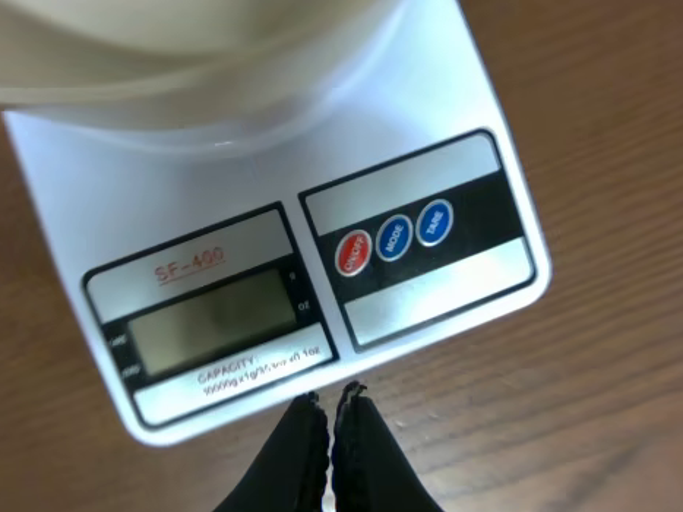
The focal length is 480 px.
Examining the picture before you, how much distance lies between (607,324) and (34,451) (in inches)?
8.32

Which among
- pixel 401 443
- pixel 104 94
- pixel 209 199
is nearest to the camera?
pixel 104 94

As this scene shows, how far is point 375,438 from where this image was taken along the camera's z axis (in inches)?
3.00

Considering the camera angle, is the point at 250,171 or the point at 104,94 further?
the point at 250,171

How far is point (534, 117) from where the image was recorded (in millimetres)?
180

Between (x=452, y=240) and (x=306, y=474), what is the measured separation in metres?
0.10

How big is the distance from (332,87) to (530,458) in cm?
14.8

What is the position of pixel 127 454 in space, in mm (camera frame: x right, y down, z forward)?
(-75, 69, 164)

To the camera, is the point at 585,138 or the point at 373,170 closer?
the point at 373,170

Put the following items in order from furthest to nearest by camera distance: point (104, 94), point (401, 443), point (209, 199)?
point (401, 443), point (209, 199), point (104, 94)

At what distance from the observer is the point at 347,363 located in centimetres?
15.6

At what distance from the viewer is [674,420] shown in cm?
17.7

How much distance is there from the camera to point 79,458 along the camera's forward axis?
0.535 ft

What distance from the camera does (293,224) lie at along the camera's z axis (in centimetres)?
15.2

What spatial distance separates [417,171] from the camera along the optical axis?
0.15m

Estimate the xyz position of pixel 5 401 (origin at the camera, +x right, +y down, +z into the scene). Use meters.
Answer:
(-0.117, 0.051, 0.162)

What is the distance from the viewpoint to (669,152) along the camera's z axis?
183 millimetres

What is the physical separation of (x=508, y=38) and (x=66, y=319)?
193 millimetres

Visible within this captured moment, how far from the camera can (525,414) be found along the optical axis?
0.17 metres

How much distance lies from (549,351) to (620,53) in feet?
0.39

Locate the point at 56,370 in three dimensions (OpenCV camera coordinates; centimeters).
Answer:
(-10.0, 4.0, 16.4)

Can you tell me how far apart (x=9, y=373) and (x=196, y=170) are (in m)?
0.10
